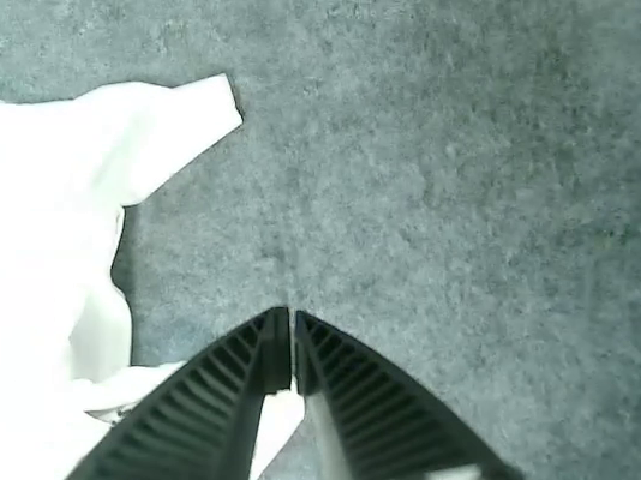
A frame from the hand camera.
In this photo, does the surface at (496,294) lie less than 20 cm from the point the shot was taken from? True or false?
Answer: False
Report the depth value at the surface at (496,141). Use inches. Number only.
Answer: 9.9
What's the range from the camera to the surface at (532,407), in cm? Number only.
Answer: 25.9
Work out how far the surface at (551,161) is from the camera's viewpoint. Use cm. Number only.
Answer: 24.8
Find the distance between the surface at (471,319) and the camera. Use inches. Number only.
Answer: 10.2
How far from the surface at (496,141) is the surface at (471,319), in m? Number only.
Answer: 0.085
